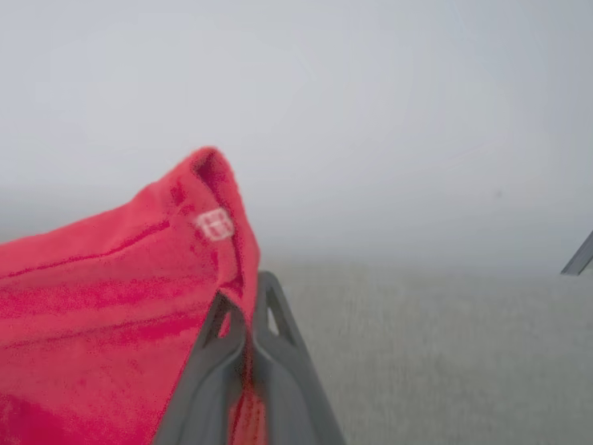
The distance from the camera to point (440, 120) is 0.36 m.
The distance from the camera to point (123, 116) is 0.38 m.
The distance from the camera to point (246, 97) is 0.36 m.
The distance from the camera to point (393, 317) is 0.29 m.
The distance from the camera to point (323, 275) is 0.32 m.
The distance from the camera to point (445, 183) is 0.42 m.
